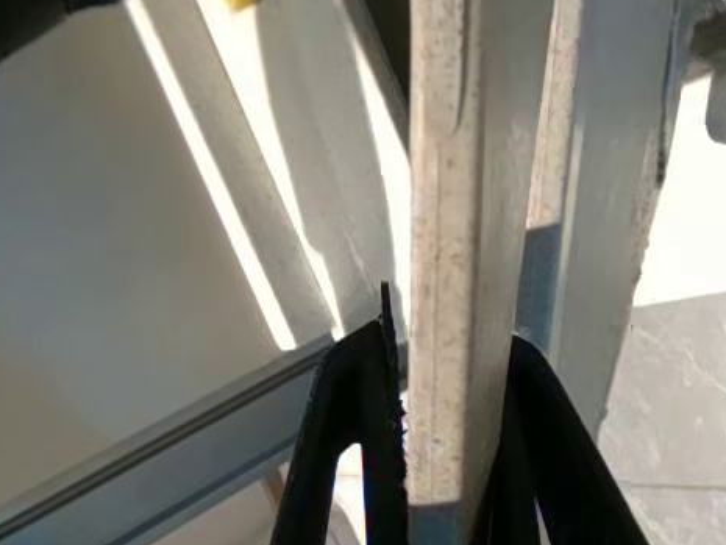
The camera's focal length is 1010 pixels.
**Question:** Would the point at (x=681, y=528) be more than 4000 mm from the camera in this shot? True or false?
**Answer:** False.

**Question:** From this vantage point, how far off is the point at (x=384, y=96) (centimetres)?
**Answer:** The depth is 64.2 cm.

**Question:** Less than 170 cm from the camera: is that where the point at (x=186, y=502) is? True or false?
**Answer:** True.

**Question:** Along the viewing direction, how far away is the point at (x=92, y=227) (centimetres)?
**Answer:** About 70.8 cm.

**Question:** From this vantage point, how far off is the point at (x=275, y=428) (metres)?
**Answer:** Maybe 0.771 m.

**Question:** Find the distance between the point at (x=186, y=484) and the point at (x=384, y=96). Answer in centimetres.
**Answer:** I'd say 31.2 cm.

